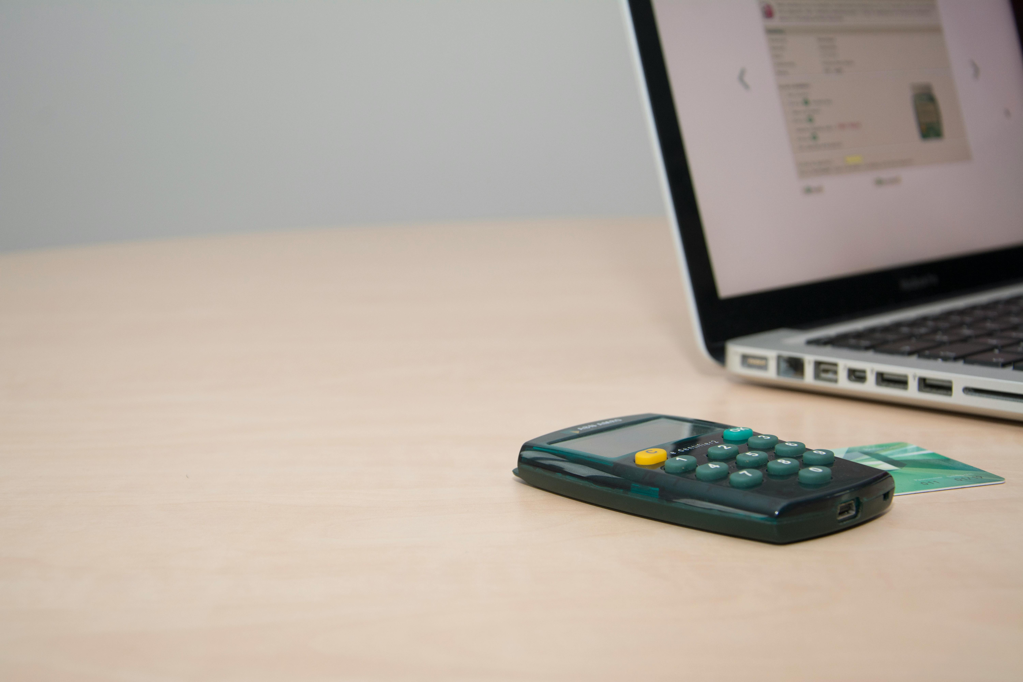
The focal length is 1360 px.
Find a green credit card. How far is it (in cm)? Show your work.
Position in the image: (917, 467)
Endpoints: (835, 449), (1002, 482)
Size in the image = √((1002 - 835)² + (482 - 449)²) = 170 px
True size ≈ 4.5 cm
Distance = focal length · true size / size in the image = 1360 · 4.5 / 170 = 36.0 cm
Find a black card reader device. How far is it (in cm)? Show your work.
Position in the image: (708, 475)
Endpoints: (521, 451), (889, 500)
Size in the image = √((889 - 521)² + (500 - 451)²) = 371 px
True size ≈ 8.9 cm
Distance = focal length · true size / size in the image = 1360 · 8.9 / 371 = 32.6 cm
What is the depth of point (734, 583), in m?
0.293
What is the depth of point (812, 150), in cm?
51.0
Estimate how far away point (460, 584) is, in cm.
29.8
